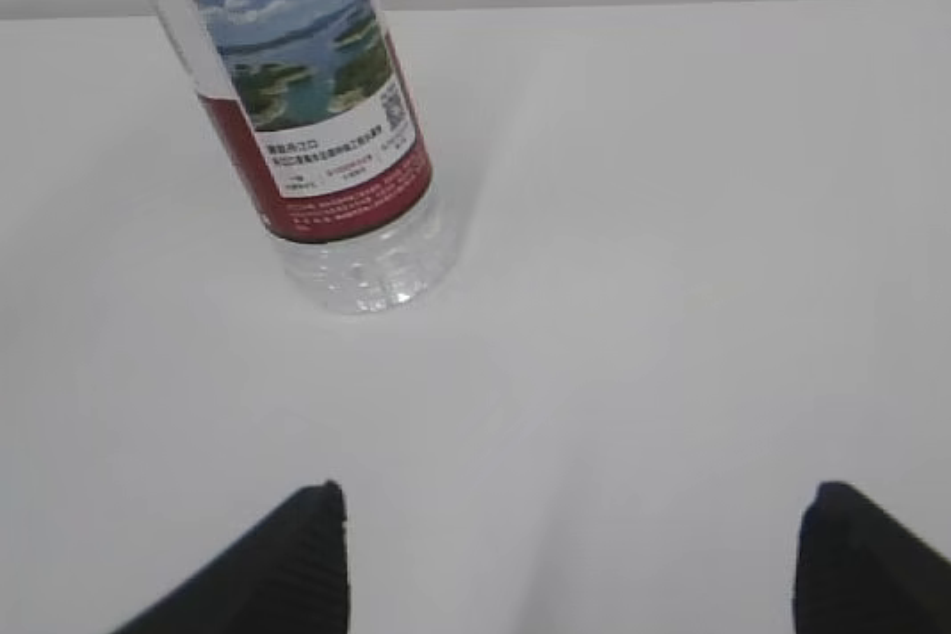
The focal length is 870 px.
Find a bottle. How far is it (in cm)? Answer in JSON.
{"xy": [275, 27], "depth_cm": 24.0}
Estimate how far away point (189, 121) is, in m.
0.436
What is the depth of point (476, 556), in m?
0.237
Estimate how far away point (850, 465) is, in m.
0.241
